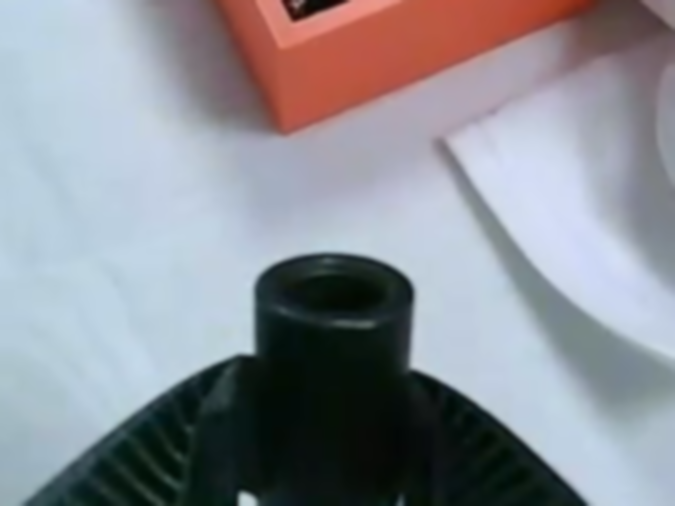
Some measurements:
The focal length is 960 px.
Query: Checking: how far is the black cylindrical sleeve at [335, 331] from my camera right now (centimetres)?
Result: ~11.9 centimetres
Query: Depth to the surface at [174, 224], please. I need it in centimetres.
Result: ~26.2 centimetres
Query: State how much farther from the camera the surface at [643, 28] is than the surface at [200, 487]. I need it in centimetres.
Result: ~17.1 centimetres
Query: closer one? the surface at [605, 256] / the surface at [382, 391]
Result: the surface at [382, 391]
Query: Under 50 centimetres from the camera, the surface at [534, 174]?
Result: yes
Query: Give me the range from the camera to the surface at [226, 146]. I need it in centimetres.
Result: ~26.9 centimetres
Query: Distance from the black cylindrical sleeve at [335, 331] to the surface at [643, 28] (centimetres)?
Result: ~20.1 centimetres
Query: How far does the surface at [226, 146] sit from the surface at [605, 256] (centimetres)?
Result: ~10.8 centimetres
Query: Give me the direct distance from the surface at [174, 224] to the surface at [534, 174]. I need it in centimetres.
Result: ~9.9 centimetres
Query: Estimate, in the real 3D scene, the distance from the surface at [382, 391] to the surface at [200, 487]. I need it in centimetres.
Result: ~2.7 centimetres
